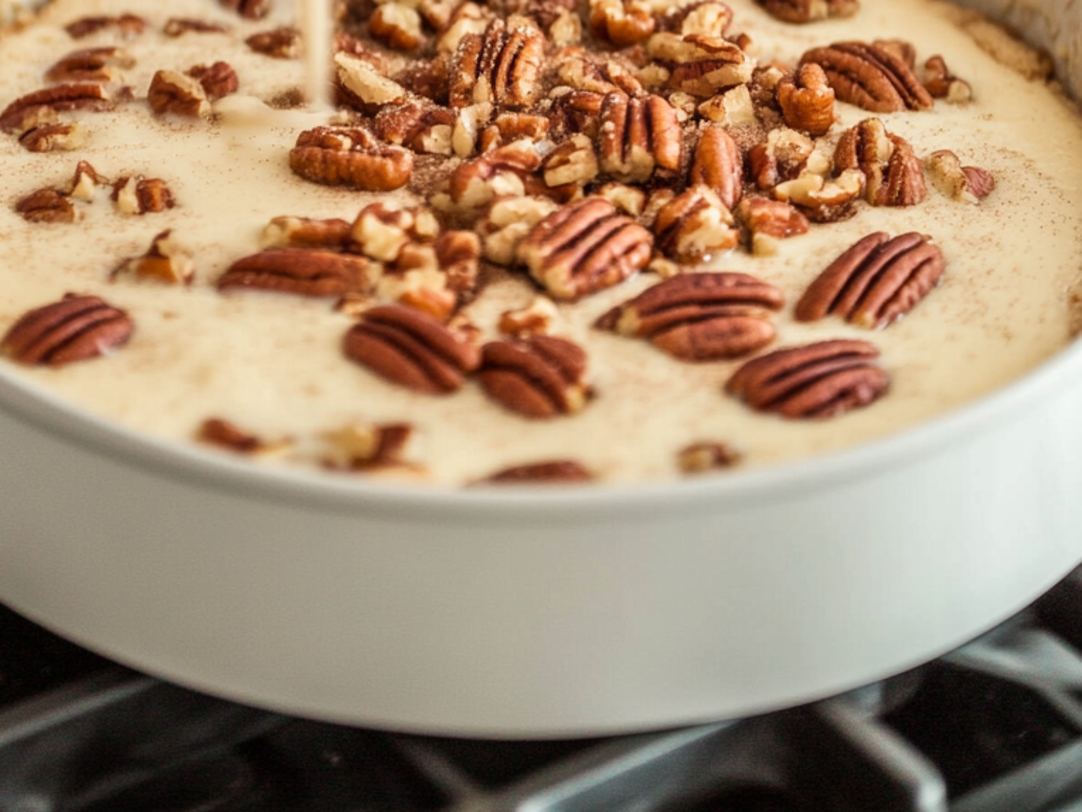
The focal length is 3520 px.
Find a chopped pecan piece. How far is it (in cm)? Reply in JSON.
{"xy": [700, 315], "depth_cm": 61.7}
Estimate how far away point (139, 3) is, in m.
0.746
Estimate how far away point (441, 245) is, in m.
0.638
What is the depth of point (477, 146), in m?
0.677
